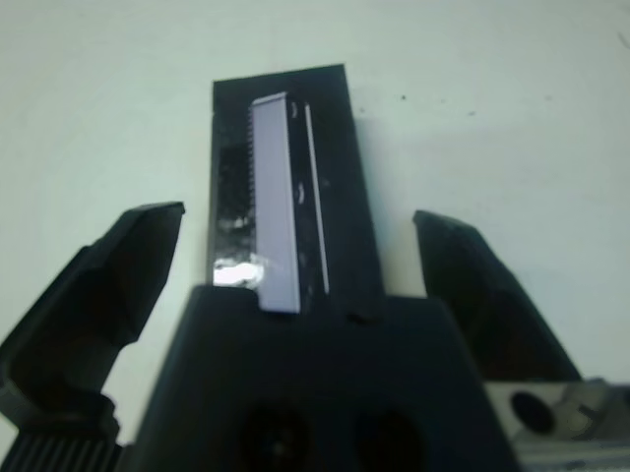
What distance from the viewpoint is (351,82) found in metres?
0.15

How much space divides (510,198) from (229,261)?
11.5 centimetres

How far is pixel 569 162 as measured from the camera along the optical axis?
120 mm

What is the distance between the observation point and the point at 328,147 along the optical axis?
111 mm

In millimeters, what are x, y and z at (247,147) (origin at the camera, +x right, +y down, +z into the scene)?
(-20, -36, 117)

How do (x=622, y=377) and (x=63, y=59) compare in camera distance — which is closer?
(x=622, y=377)

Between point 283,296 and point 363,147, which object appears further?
point 363,147

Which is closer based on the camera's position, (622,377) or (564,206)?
(622,377)

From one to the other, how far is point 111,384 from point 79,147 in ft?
0.42

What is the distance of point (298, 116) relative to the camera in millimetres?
118

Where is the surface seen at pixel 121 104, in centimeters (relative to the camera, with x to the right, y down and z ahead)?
(-10.3, -7.8, 17.0)

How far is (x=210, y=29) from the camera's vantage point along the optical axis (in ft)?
0.59

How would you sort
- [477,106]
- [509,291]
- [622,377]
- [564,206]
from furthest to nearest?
[477,106] → [564,206] → [622,377] → [509,291]

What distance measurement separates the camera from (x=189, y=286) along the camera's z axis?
12.5 centimetres

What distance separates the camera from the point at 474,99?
0.451 ft

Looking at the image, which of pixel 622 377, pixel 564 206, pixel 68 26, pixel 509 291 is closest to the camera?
pixel 509 291

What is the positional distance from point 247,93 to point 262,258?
7.6 cm

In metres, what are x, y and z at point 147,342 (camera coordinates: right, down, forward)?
(-0.062, 0.043, 0.119)

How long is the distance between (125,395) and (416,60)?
0.20 metres

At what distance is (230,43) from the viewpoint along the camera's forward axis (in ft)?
0.57

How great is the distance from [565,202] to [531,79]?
6.6 cm

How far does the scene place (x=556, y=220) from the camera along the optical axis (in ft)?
0.37

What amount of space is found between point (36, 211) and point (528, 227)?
232mm
